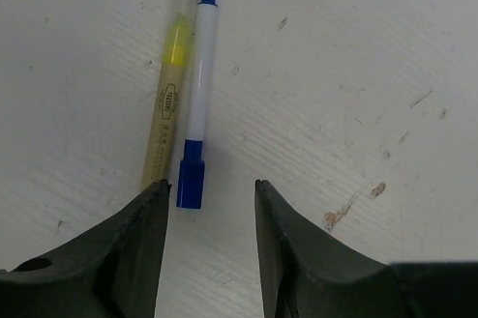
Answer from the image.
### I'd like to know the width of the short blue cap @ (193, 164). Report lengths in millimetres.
About 12 millimetres

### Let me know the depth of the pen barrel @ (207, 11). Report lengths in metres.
About 0.186 metres

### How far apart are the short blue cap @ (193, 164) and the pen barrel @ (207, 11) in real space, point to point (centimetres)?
About 7.6 centimetres

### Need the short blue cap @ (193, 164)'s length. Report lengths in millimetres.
About 33 millimetres

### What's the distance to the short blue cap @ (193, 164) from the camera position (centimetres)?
About 18.4 centimetres

